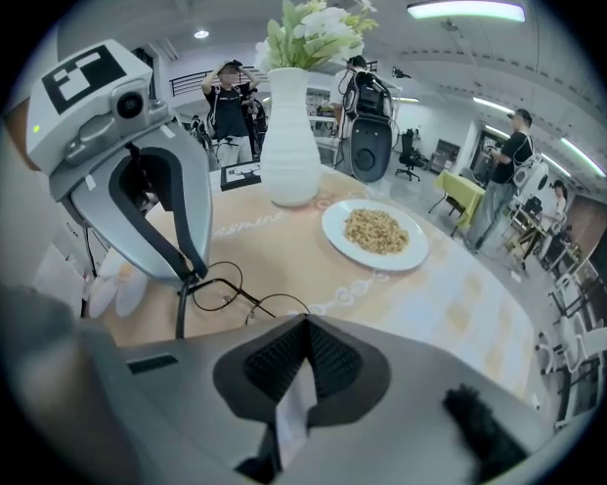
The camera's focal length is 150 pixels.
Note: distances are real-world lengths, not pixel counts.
> Let me check the distance from point (x=246, y=304) to point (x=413, y=323).
Around 15.5 cm, point to point.
> camera to point (x=413, y=323) distance pls
Roughly 10.5 cm.
> Please tell me the depth of point (x=304, y=187) as seen from the camera.
It's 22.0 cm away.
> Estimate the camera's range to point (x=400, y=119).
It's 317.4 cm away.
> Depth of point (x=404, y=290) from the viewer?
It's 13.0 cm away.
> So how far is point (x=404, y=290) from point (x=238, y=282)?
About 17.2 cm, straight-line.
